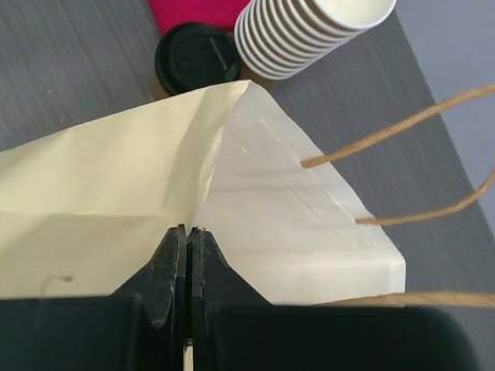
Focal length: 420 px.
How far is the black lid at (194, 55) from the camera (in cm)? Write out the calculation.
Actual size ≈ 8.2 cm
Edges: (155, 64), (235, 46)
Size in the image = √((235 - 155)² + (64 - 46)²) = 82 px
Depth = focal length × actual size / size in the image = 420 × 8.2 / 82 = 42.0 cm
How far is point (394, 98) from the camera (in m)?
0.614
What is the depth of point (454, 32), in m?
0.574
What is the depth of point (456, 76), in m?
0.598
